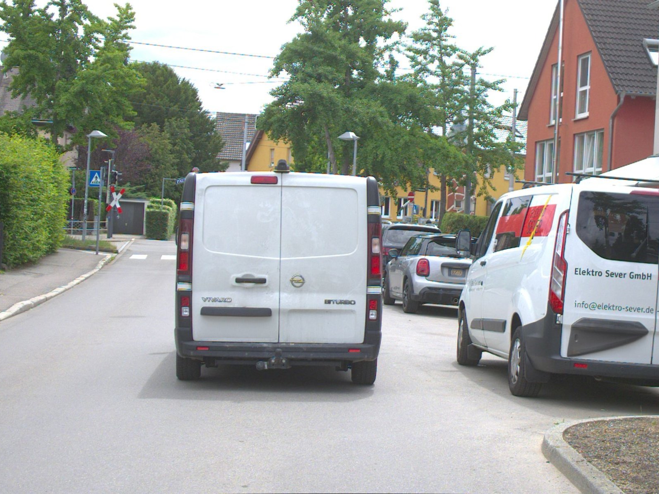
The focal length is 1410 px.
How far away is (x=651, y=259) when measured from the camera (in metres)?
11.9

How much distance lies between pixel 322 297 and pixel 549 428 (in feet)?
7.72

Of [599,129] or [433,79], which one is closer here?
[599,129]

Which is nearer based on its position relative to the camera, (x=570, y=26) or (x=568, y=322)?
(x=568, y=322)

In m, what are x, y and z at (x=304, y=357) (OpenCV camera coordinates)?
(-0.21, 0.92, 11.88)

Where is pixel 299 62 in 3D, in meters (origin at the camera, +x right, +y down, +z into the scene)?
(-0.99, -5.98, 46.06)

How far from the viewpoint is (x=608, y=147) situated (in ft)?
147

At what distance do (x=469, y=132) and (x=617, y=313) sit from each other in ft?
169

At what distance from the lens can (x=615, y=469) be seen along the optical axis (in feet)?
27.1

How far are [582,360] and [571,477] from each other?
12.2ft

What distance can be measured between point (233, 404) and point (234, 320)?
2.66 feet

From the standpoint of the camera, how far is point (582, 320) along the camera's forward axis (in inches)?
471

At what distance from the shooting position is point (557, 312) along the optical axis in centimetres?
1210

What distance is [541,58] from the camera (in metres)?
50.1

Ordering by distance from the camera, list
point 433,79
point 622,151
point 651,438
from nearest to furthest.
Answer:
point 651,438 < point 622,151 < point 433,79

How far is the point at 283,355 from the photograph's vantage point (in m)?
11.9

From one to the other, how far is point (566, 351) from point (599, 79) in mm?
35557

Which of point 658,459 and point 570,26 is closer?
point 658,459

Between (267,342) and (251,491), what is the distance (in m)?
4.19

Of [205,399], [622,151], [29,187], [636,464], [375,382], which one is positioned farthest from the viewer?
[622,151]

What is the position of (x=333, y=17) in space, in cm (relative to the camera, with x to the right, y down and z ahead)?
(14, -743, 4604)

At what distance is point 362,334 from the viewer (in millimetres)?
12010

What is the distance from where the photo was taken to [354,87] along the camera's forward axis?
178ft
